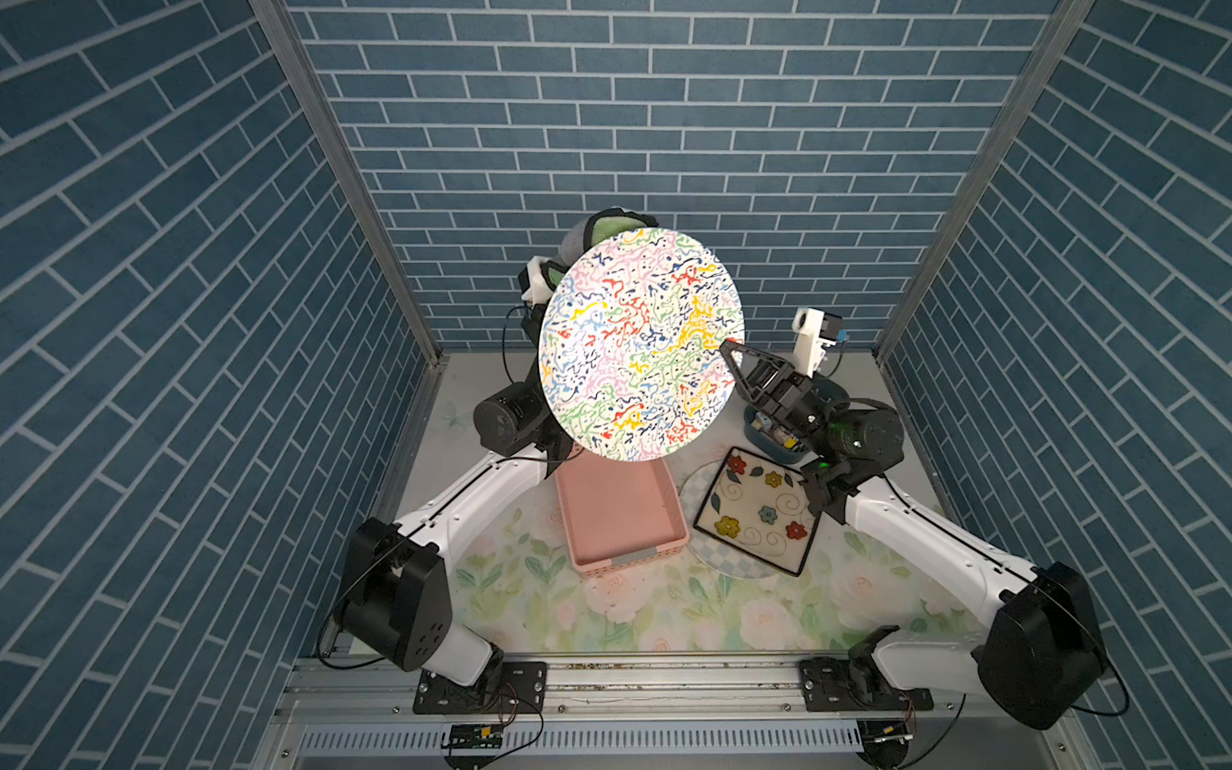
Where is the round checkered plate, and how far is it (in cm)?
(730, 559), 88.5 cm
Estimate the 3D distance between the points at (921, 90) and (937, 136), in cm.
9.9
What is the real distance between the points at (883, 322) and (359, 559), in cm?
122.3
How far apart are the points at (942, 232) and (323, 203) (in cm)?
120.7
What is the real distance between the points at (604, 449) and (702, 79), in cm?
66.0
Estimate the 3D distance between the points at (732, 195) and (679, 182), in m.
0.112
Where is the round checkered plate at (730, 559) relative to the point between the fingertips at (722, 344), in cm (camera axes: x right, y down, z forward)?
6.9, 36.9, 31.6
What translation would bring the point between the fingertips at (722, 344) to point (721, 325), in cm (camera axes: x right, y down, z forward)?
-0.4, -2.2, -1.2
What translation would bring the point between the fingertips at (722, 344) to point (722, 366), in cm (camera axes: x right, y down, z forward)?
0.1, 2.5, 0.3
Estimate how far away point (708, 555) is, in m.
0.886
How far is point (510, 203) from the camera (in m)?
0.951
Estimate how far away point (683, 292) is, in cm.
52.4
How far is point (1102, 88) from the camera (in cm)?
68.0
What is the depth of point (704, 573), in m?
0.870
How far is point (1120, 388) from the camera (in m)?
0.654
